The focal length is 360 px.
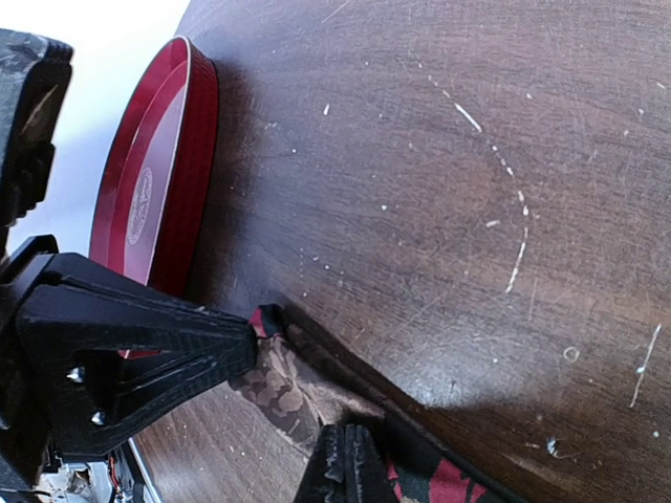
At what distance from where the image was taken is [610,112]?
63 mm

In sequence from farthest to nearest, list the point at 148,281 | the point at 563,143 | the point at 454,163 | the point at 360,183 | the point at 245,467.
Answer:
the point at 148,281 > the point at 245,467 > the point at 360,183 > the point at 454,163 > the point at 563,143

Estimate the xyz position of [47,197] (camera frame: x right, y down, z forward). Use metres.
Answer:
(-0.392, -0.070, 0.363)

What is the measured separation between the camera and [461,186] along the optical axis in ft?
0.293

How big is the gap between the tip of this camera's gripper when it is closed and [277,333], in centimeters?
4.6

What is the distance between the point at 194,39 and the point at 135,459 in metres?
0.406

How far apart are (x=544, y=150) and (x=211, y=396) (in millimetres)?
174

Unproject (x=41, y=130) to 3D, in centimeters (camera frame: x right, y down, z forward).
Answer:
(-8.9, -3.5, 7.6)

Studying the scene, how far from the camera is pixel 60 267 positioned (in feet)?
0.323

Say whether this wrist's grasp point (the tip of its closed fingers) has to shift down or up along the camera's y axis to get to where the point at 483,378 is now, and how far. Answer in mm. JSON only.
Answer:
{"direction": "up", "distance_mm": 24}

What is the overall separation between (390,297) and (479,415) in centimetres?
4.1

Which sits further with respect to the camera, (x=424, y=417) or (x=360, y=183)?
(x=360, y=183)

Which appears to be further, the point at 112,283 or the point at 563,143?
the point at 112,283

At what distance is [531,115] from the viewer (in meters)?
0.078

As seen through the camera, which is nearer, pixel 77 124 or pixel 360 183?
pixel 360 183

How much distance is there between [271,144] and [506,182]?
10.8 centimetres

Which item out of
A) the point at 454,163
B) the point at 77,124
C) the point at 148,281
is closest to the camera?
the point at 454,163

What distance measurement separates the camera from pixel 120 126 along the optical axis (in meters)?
0.339

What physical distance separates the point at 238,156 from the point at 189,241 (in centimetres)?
5.4

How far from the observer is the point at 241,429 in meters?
0.140

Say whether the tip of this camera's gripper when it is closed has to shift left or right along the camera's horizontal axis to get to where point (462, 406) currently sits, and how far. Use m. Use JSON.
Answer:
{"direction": "right", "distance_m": 0.029}

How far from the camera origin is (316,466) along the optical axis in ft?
0.228

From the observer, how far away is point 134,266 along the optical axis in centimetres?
27.7

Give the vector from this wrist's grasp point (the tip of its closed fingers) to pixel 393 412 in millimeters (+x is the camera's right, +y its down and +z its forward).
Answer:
(13, -10, -2)

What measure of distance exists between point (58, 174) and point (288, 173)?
42.4 centimetres

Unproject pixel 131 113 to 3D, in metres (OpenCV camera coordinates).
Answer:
(-0.234, -0.152, 0.334)

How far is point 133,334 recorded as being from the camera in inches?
3.71
